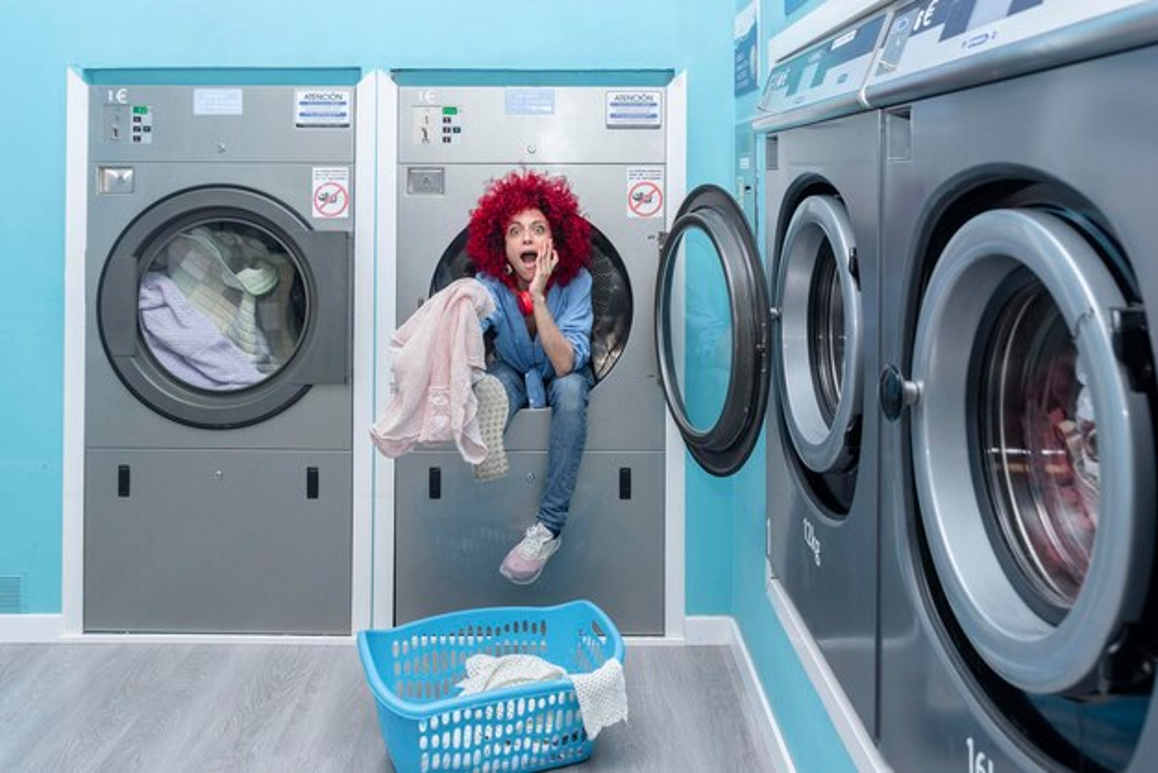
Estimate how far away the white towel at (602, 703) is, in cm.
219.3
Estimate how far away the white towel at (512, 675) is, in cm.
244.5
